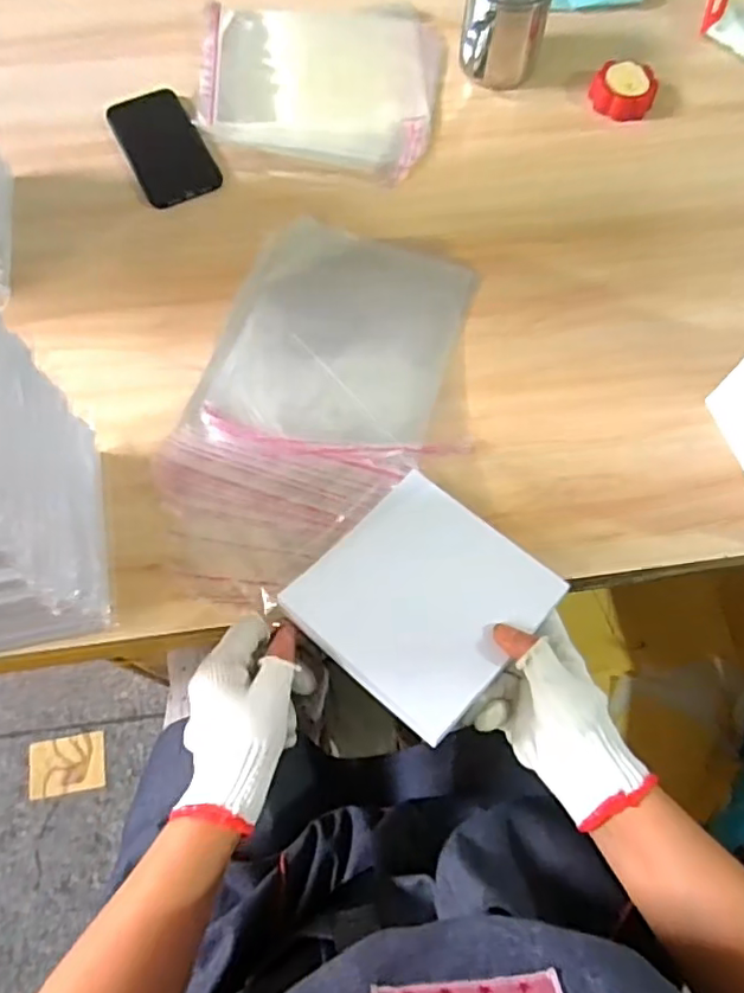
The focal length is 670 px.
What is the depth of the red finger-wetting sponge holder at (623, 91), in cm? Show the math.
Opposite edges: (588, 90), (657, 90)
Actual span across the line of sight ~ 7.4 cm
Span in pixels = 657 - 588 = 69 px
Depth = focal length * actual span / span in pixels = 670 * 7.4 / 69 = 71.9 cm
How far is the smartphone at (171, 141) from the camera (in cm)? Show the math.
Opposite edges: (138, 96), (190, 201)
Actual span across the line of sight ~ 12.0 cm
Span in pixels = sqrt((190 - 138)**2 + (201 - 96)**2) = 117 px
Depth = focal length * actual span / span in pixels = 670 * 12.0 / 117 = 68.7 cm
